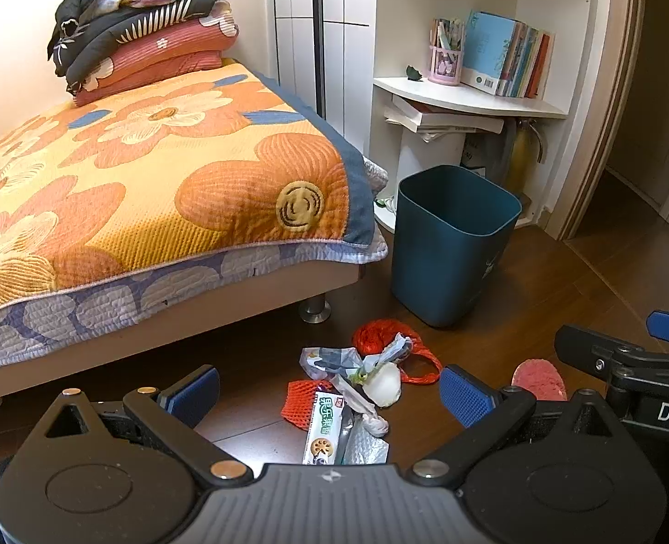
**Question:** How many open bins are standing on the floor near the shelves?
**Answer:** One

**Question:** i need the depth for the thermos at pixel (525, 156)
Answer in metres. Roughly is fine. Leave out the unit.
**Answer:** 0.89

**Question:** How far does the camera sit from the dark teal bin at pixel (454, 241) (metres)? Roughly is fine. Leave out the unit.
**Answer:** 0.57

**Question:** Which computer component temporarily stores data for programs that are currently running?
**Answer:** Random-access memory (RAM)

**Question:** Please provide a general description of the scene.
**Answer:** The photo shows a bedroom with a dark wooden floor, a bed beneath a colourful flower-patterned cover, and a corner shelf with books beside a doorway. A small pile of litter lies on the floor near a bin. Dark gripper parts with blue pads are visible along the lower edge of the view.

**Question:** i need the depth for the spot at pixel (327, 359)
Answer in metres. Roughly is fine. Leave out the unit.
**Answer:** 0.63

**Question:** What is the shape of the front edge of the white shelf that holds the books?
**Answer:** Curved and rounded

